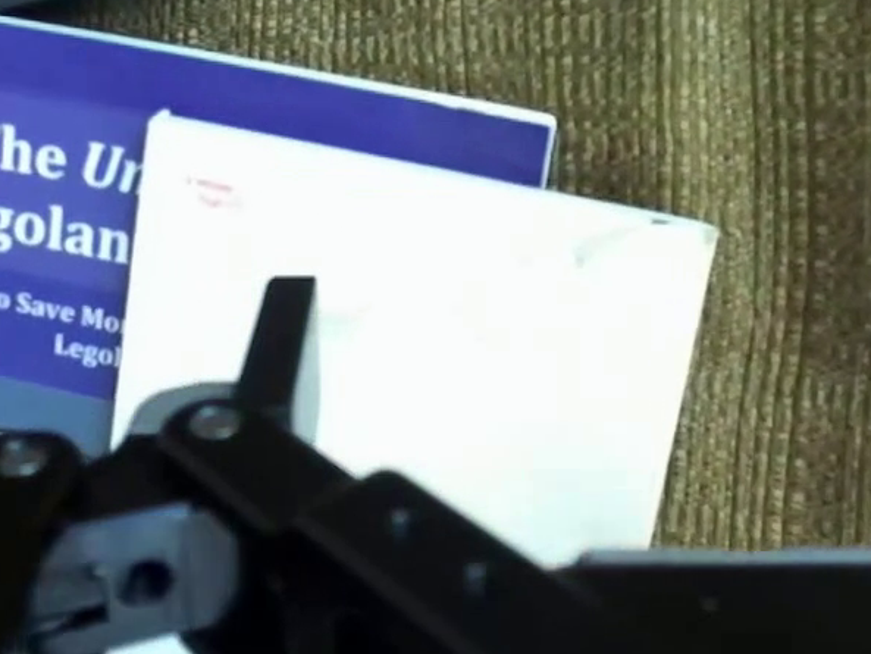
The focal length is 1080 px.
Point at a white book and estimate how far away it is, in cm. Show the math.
Location: (506, 296)
Endpoints: (129, 292), (679, 405)
Size in pixels = √((679 - 129)² + (405 - 292)²) = 561 px
Physical size ≈ 12.7 cm
Distance = focal length × physical size / size in pixels = 1080 × 12.7 / 561 = 24.4 cm
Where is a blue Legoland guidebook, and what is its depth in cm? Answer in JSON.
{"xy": [30, 97], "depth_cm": 25.2}
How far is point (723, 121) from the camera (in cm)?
22.6
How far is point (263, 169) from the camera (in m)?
0.244
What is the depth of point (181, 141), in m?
0.246
